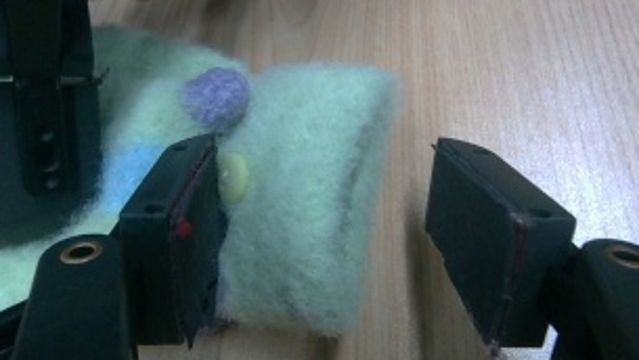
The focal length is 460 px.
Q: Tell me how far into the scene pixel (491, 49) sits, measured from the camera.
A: That's 140 millimetres.
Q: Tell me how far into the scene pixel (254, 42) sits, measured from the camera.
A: That's 160 millimetres.
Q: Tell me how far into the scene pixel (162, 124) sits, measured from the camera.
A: That's 103 millimetres.
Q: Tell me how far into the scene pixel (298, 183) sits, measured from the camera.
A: That's 90 millimetres.
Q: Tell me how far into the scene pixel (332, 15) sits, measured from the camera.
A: That's 159 millimetres.
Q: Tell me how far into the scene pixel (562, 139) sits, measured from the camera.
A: That's 123 millimetres.
